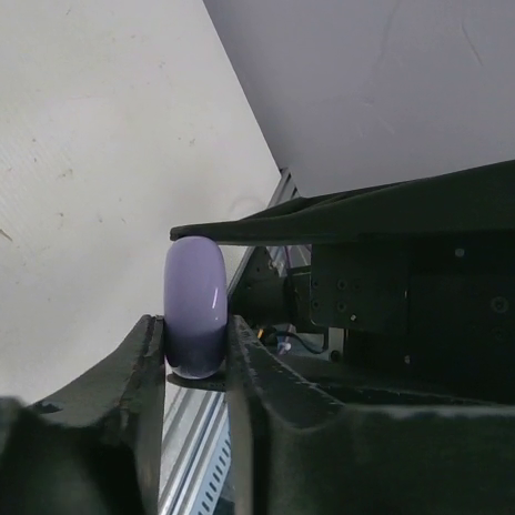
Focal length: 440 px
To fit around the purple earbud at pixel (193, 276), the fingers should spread 2.0 centimeters.
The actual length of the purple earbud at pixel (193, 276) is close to 4.5 centimeters.
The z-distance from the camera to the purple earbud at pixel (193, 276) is 13.5 centimeters.
